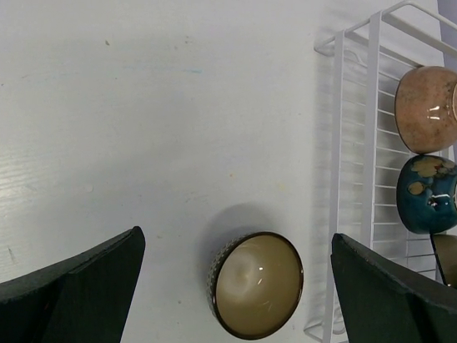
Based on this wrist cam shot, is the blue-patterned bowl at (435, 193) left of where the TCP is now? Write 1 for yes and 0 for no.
0
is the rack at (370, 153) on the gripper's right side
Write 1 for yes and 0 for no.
1
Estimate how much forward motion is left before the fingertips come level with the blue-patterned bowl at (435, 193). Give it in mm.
209 mm
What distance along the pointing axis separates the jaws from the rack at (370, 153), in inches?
7.3 in
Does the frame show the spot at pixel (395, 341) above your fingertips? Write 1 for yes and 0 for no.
0
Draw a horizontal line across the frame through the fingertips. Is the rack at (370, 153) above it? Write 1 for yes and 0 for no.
1
